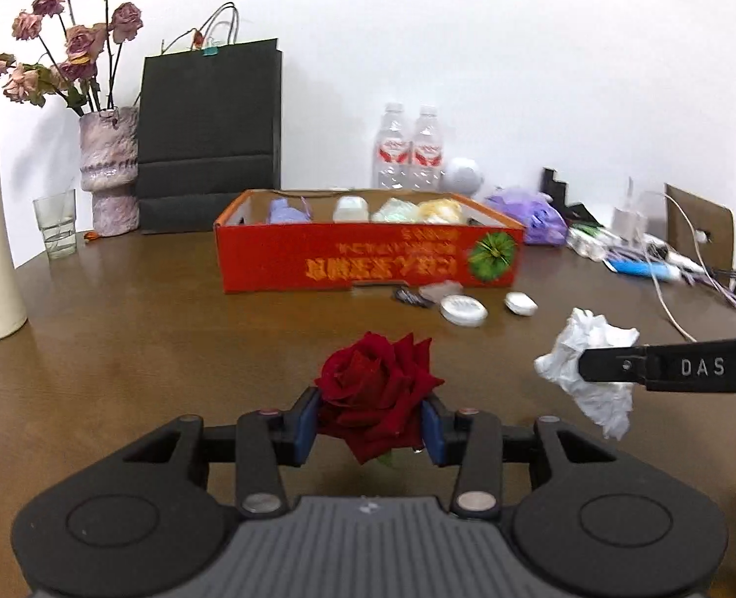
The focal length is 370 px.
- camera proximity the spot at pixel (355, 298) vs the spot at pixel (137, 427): the spot at pixel (137, 427)
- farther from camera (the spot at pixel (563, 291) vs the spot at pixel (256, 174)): the spot at pixel (256, 174)
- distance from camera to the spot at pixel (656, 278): 47 cm
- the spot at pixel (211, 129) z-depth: 51 cm
